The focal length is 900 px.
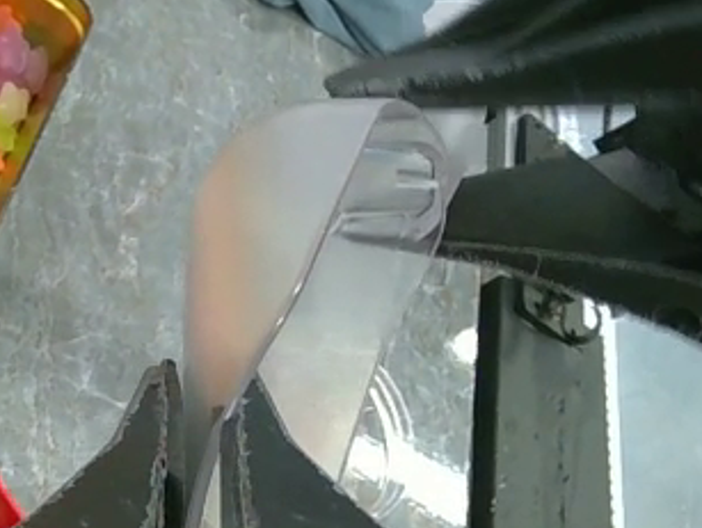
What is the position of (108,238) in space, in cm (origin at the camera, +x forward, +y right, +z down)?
(42.1, -11.7, -1.2)

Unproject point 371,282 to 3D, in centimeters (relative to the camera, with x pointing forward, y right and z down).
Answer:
(19.9, 0.4, 0.4)

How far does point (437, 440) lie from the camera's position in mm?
536

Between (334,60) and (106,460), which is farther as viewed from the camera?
(334,60)

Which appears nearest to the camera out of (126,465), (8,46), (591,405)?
(126,465)

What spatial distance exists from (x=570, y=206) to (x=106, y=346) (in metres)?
0.246

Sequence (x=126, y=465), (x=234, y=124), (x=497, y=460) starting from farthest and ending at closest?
(x=497, y=460) > (x=234, y=124) > (x=126, y=465)

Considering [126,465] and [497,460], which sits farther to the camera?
[497,460]

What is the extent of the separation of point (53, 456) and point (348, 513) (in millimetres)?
303

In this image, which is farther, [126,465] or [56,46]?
[56,46]

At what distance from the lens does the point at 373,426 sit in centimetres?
50.1

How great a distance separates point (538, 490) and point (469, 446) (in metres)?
0.061

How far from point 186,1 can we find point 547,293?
32.7 cm

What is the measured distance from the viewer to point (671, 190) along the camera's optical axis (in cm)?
21.8

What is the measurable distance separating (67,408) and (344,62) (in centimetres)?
34.0

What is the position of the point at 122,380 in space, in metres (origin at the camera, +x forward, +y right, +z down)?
(0.396, -0.103, 0.053)

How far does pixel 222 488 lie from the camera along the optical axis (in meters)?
0.093

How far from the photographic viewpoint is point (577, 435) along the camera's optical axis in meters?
0.635

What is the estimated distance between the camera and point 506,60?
191 millimetres

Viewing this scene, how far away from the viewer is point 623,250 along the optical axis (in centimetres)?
20.0

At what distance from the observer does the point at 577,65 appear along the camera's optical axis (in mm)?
181

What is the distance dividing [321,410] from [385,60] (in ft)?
0.275

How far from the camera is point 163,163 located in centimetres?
46.6
